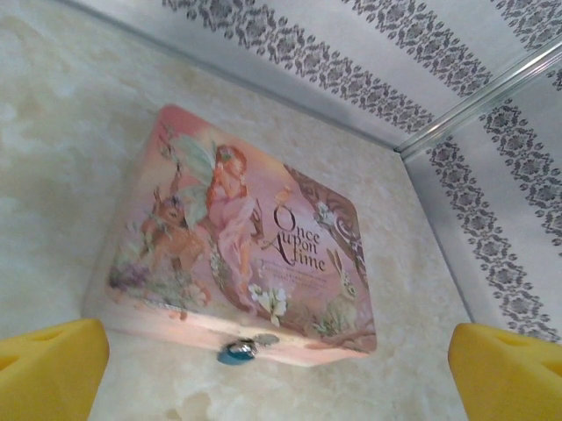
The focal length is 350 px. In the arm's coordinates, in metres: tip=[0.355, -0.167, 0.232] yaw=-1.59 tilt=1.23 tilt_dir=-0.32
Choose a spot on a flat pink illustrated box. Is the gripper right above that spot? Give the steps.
Flat pink illustrated box: pixel (237, 237)
Spot straight below the gripper: (67, 418)
Error right in the image ≈ 0.063 m
Error up in the image ≈ 0.125 m
Image right, in the arm's axes = (cos(yaw), sin(yaw)) = (cos(-1.59), sin(-1.59)) = (-0.019, -1.000)
Image up, in the arm's axes = (-sin(yaw), cos(yaw)) = (1.000, -0.019)
Move = error right × image right + error up × image up = 0.063 × (-0.019, -1.000) + 0.125 × (1.000, -0.019) = (0.124, -0.065) m
Target = tip + move = (0.355, -0.167) + (0.124, -0.065) = (0.479, -0.232) m
Distance to move = √(0.124² + (-0.065)²) = 0.140 m
Lined up (within 0.02 m)? 0.140 ≥ 0.02, so no
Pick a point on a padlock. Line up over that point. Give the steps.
Padlock: pixel (238, 352)
Spot straight below the gripper: (67, 418)
Error right in the image ≈ 0.100 m
Error up in the image ≈ 0.052 m
Image right, in the arm's axes = (cos(yaw), sin(yaw)) = (cos(-1.59), sin(-1.59)) = (-0.019, -1.000)
Image up, in the arm's axes = (-sin(yaw), cos(yaw)) = (1.000, -0.019)
Move = error right × image right + error up × image up = 0.100 × (-0.019, -1.000) + 0.052 × (1.000, -0.019) = (0.050, -0.101) m
Target = tip + move = (0.355, -0.167) + (0.050, -0.101) = (0.405, -0.268) m
Distance to move = √(0.050² + (-0.101)²) = 0.113 m
Lined up already (within 0.02 m)? 0.113 ≥ 0.02, so no
